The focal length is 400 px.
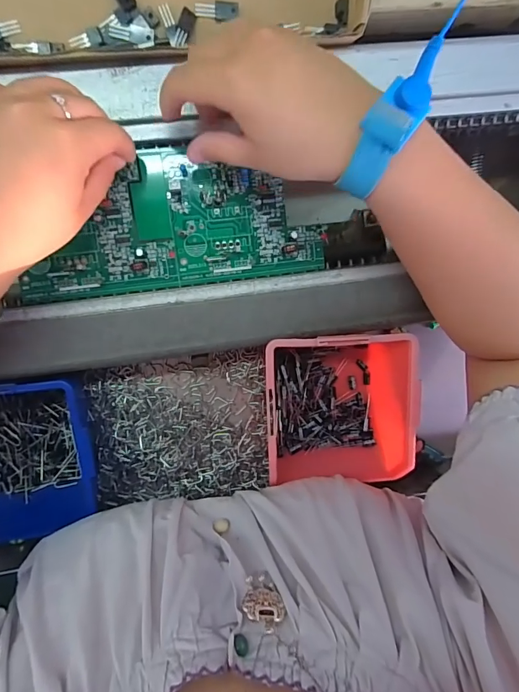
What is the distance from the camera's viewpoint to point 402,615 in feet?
0.65

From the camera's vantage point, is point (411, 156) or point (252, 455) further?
point (252, 455)

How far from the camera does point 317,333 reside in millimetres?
304

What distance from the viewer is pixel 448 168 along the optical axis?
0.23 metres

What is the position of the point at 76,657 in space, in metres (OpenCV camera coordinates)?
(-0.088, 0.150, 0.192)

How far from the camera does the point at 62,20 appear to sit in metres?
0.26

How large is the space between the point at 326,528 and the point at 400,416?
0.12 metres

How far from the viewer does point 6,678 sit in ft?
0.62

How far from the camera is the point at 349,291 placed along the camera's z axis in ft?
0.99

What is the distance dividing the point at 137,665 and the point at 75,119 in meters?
0.27

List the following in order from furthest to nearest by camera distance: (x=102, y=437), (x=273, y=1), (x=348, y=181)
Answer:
(x=102, y=437), (x=273, y=1), (x=348, y=181)

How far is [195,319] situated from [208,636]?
18.9 cm

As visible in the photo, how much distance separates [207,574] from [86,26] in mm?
353

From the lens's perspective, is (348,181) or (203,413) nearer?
(348,181)

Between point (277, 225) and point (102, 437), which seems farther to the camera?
point (102, 437)

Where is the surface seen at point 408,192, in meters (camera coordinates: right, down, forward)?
(0.092, -0.094, 0.246)

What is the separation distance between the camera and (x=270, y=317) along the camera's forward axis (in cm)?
29.8

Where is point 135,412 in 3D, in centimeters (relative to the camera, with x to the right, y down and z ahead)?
(-10.9, 5.9, 35.3)

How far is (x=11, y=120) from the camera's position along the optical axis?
19.2 centimetres

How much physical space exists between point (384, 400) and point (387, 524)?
12.0 centimetres

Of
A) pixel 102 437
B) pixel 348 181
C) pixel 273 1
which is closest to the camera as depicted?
pixel 348 181

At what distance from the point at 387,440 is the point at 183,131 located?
29.3cm

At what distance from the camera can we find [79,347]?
284 mm
